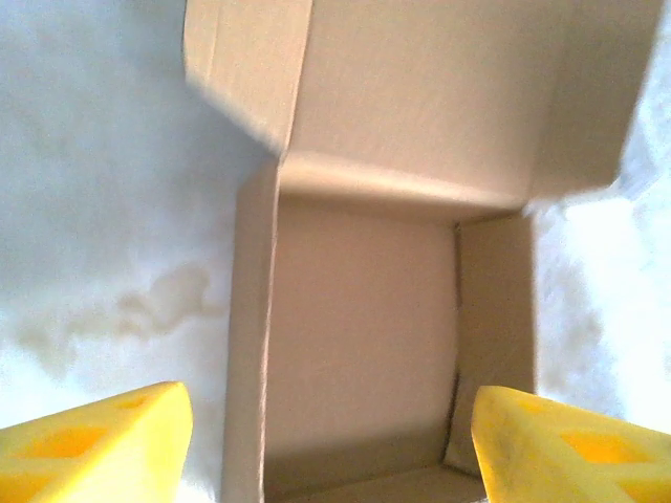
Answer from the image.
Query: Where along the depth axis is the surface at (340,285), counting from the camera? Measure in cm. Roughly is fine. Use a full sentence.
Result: From the lens, the surface at (340,285) is about 23 cm away.
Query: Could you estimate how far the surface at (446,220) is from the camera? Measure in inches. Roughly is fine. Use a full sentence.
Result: In camera coordinates, the surface at (446,220) has a depth of 10 in.
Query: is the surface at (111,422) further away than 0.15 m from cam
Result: No
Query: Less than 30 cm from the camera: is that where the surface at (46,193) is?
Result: Yes
